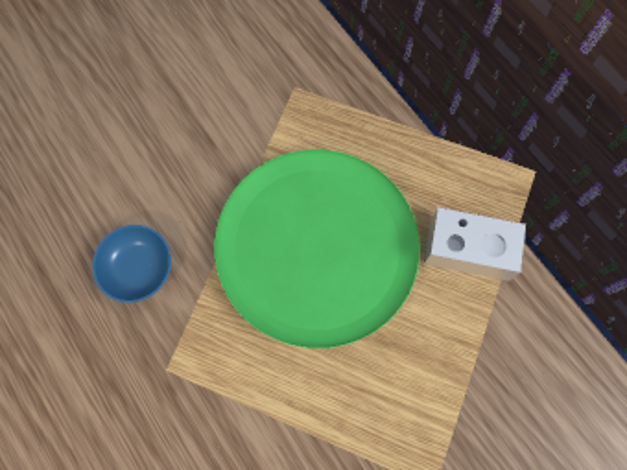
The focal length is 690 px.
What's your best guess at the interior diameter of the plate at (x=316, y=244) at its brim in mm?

236 millimeters.

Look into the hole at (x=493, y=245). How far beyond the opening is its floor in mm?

7 millimeters.

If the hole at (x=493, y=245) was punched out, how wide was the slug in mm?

28 millimeters.

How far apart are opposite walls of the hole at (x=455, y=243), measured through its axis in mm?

20 millimeters.

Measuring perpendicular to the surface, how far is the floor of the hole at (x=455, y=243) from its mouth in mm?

18 millimeters.

